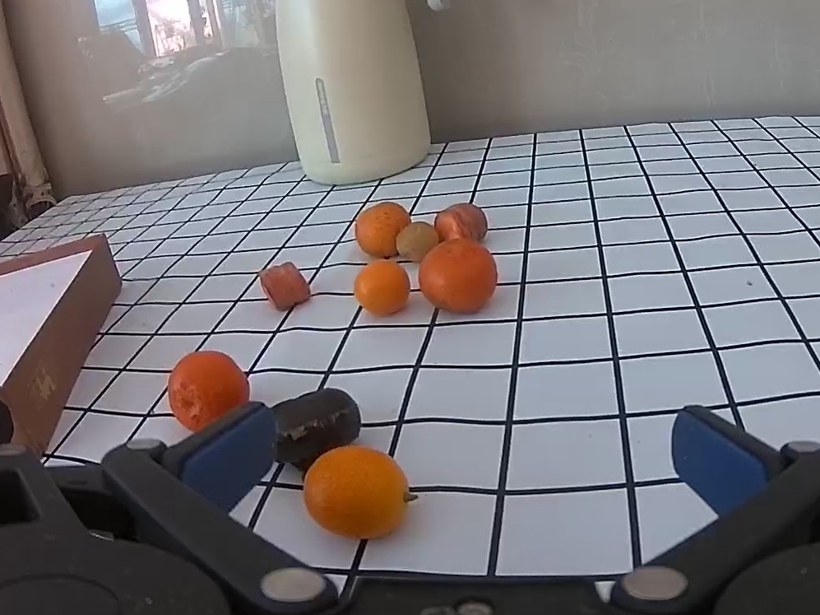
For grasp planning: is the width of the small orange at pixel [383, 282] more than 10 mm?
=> Yes
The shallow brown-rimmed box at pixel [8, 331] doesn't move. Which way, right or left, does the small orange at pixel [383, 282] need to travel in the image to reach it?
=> left
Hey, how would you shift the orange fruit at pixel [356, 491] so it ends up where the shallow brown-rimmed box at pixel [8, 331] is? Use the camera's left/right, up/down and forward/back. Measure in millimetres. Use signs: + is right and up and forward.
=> [-322, 23, 181]
